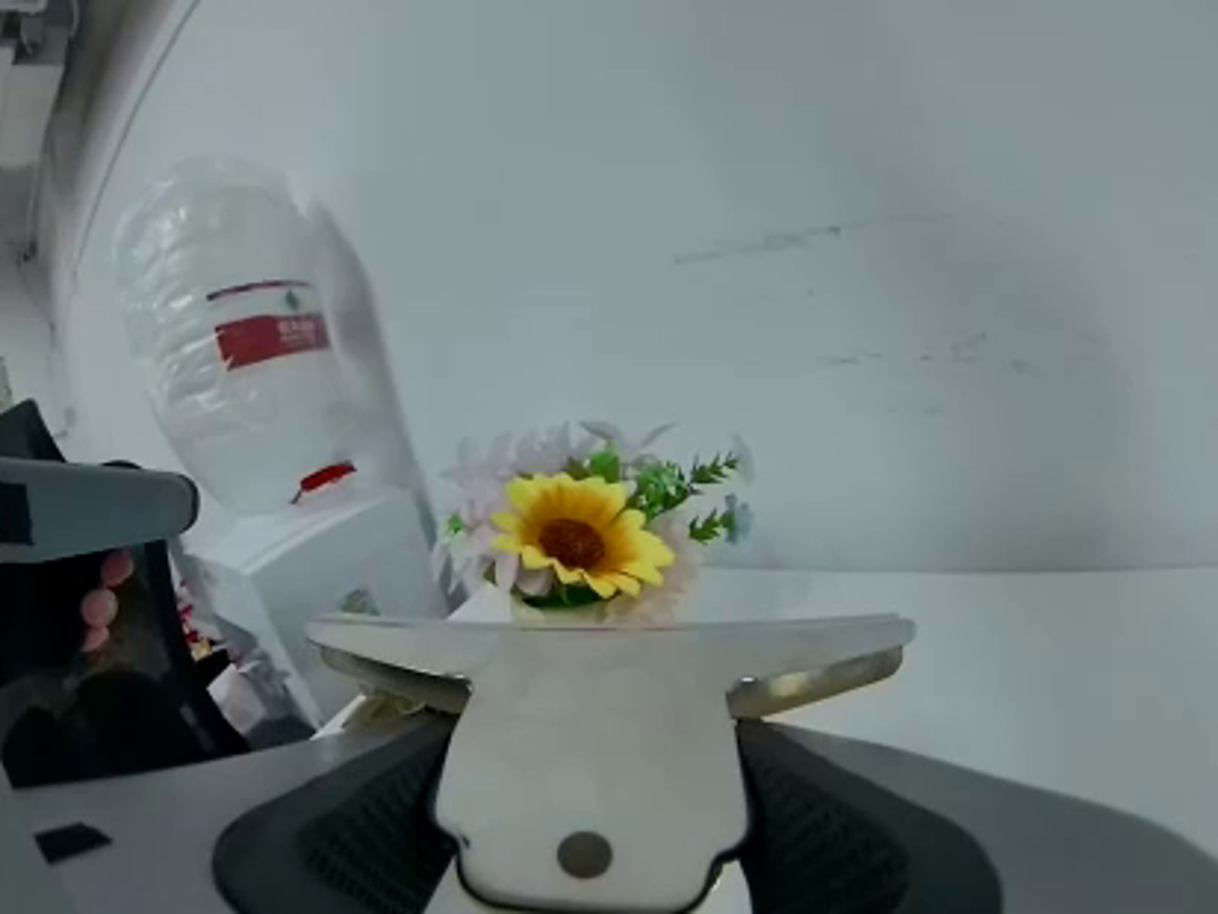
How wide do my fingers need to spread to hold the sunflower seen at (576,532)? 8.7 cm
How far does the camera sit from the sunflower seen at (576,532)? 23.6 cm
